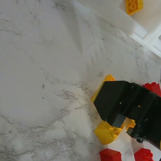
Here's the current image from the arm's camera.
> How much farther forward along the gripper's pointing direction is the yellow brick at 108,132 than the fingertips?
around 13.3 centimeters
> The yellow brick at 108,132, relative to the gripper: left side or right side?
right
